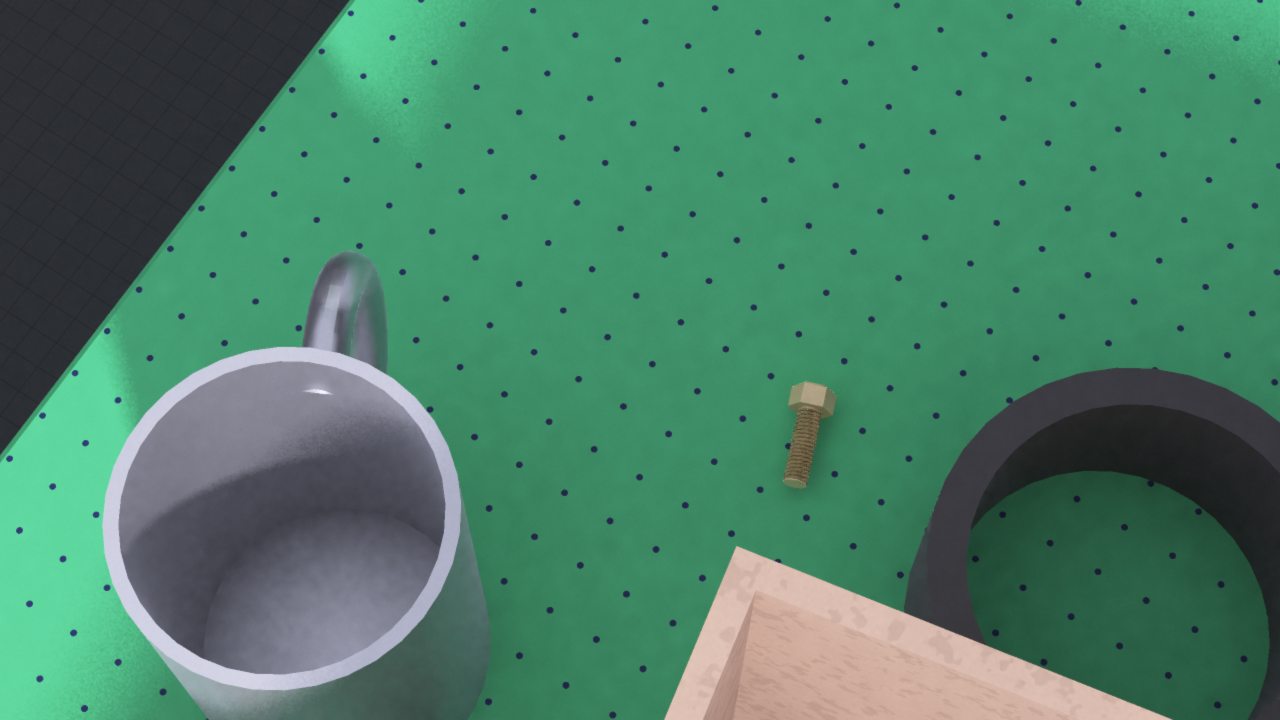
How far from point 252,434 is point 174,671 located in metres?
0.057

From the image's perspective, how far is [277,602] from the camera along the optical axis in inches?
22.60

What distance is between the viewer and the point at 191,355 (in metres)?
0.599

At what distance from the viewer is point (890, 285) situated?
23.85 inches

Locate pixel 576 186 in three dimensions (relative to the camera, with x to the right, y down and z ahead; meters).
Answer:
(-0.016, -0.043, 0.615)

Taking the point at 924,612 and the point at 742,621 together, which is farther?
the point at 924,612

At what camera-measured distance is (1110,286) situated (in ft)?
1.987

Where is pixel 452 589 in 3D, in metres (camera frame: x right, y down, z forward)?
(-0.036, 0.045, 0.483)

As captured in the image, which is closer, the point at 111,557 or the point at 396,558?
the point at 111,557

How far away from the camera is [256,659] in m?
0.569

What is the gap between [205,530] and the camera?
545 millimetres

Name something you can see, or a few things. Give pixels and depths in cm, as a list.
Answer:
- mug [302, 530]: 58.0 cm

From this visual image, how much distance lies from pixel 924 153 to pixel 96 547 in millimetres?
222

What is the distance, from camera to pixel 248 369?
48.8 cm

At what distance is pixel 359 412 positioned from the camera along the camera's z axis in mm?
510

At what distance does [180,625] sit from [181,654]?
0.239ft

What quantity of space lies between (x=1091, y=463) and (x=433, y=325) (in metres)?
0.160

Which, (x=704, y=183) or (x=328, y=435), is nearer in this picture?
(x=328, y=435)
